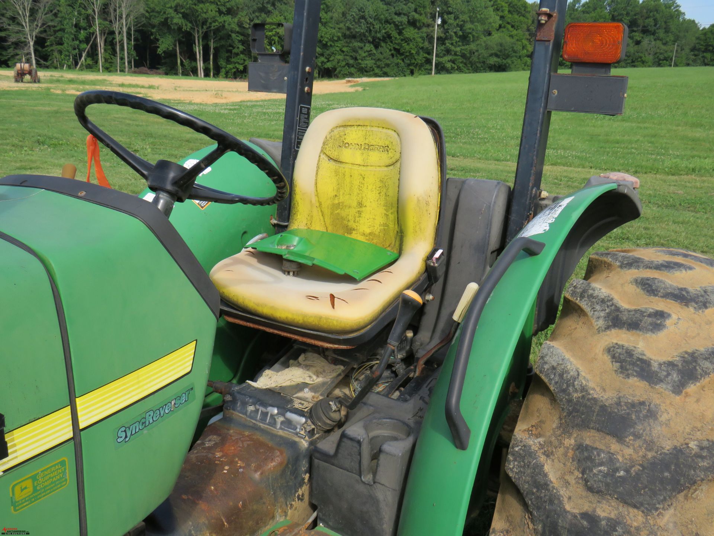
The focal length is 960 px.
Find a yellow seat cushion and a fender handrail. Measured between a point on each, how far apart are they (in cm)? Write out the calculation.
Yellow seat cushion: pixel (356, 204), depth ≈ 248.7 cm
Fender handrail: pixel (469, 334), depth ≈ 167.6 cm
Gap across the image ≈ 34.1 cm
Depth gap = 248.7 - 167.6 = 81.1 cm
Distance = √(gap across the image² + depth gap²) = √(34.1² + 81.1²) = 88.0 cm
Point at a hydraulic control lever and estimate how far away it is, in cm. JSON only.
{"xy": [392, 341], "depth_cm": 197.0}
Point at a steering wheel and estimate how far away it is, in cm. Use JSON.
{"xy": [171, 171], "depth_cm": 171.9}
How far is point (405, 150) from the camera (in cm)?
237.1
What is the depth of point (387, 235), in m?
2.459
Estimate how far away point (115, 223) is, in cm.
155.2
